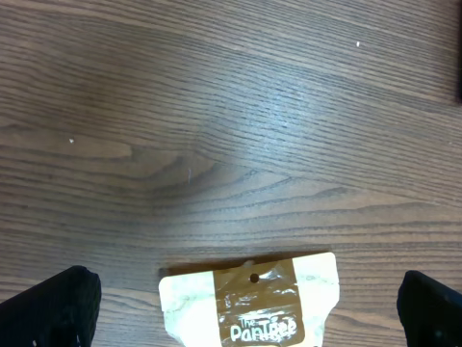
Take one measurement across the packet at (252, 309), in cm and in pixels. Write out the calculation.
Actual span ≈ 15.8 cm
Edges: (165, 323), (338, 297)
Span in the image = √((338 - 165)² + (323 - 297)²) = 175 px
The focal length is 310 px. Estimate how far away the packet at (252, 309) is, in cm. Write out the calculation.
Distance from the camera = focal length · actual span / span in the image = 310 · 15.8 / 175 = 28.0 cm
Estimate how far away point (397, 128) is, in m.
0.279
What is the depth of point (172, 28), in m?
0.233
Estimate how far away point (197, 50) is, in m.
0.239
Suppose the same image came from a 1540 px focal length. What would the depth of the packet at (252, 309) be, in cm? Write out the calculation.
Distance from the camera = focal length · actual span / span in the image = 1540 · 15.8 / 175 = 139.0 cm
